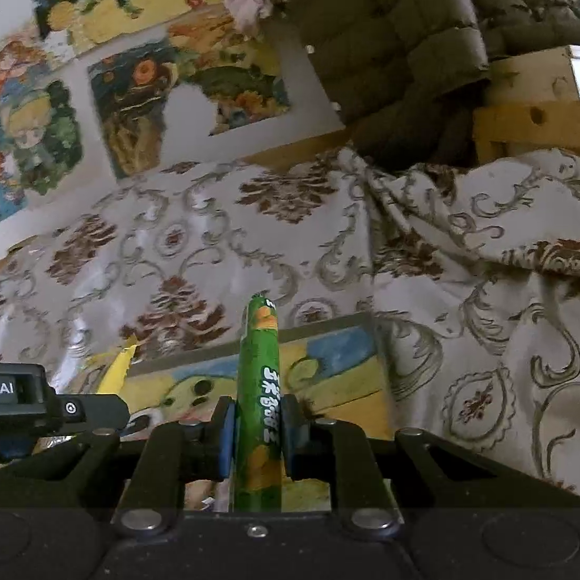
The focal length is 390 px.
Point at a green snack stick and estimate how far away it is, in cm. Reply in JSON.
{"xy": [257, 478], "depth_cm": 10.6}
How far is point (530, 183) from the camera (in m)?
0.328
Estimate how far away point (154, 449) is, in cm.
7.9
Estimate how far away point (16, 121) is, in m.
0.933
